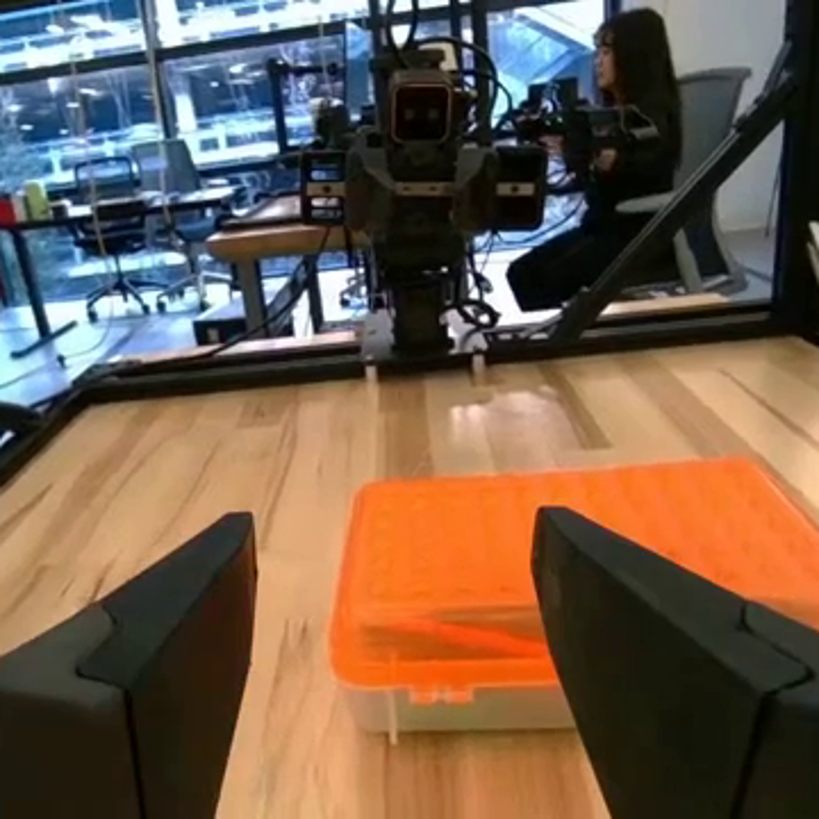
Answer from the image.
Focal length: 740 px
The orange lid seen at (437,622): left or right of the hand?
Right
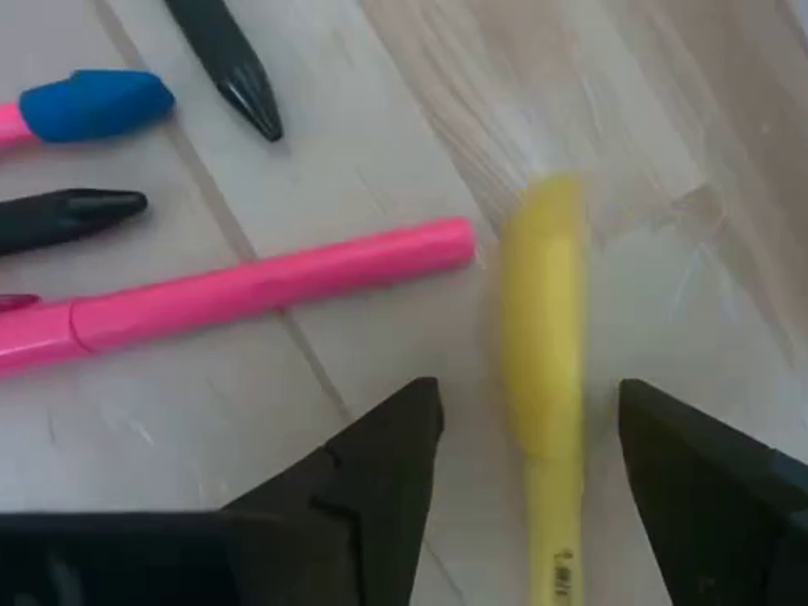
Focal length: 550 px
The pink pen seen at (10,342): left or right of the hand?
Left
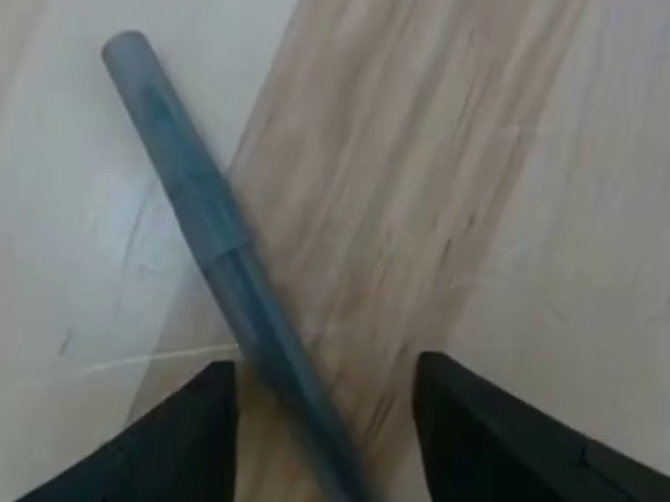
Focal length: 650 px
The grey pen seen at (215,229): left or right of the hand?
Left
